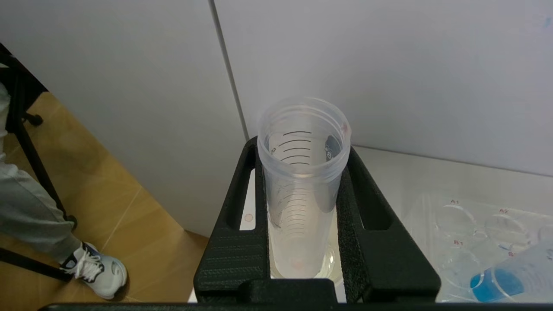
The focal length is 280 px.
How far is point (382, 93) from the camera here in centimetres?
30.2

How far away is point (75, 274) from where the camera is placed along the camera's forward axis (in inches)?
39.84

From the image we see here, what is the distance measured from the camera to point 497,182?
330 mm

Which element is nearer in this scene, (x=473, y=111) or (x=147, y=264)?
(x=473, y=111)

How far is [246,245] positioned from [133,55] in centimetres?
38.4

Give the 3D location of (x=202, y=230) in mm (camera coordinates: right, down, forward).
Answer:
(-276, 299, 1086)

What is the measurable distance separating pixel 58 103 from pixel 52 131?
0.837 ft

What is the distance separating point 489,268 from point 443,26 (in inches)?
8.27

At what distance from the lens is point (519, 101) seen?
0.264 metres

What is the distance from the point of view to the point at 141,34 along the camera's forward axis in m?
0.336

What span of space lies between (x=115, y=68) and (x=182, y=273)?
35.89 inches

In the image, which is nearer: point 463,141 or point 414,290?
point 414,290

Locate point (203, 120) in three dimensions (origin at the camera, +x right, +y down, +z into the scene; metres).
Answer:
(-0.113, -0.053, 0.449)

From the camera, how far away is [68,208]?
1328 millimetres

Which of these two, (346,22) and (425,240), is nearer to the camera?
(346,22)

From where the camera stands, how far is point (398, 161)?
363 mm

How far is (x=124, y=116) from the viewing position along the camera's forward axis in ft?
1.710
